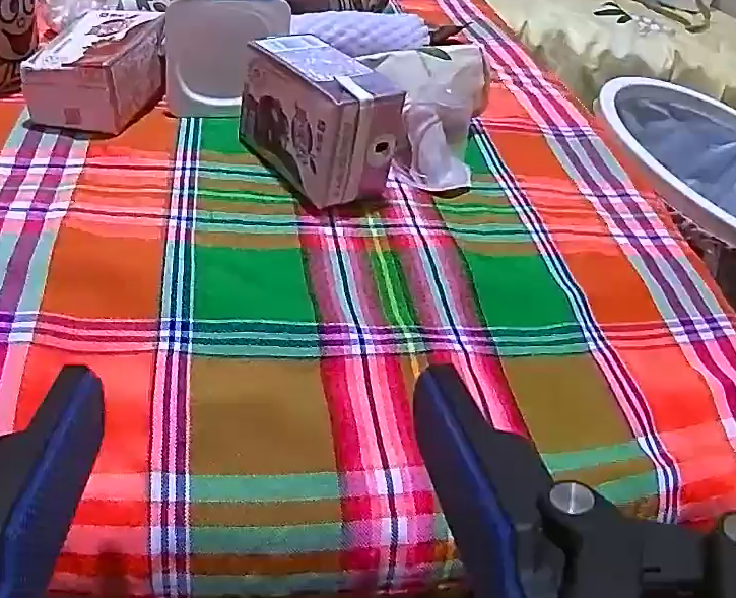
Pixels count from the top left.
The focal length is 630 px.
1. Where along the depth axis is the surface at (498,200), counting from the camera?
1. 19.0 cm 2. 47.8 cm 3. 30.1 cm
3
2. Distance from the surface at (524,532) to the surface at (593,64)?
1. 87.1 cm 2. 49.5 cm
1
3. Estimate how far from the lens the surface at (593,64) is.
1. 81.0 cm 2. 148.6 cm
1
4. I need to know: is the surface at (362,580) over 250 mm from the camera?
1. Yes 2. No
2
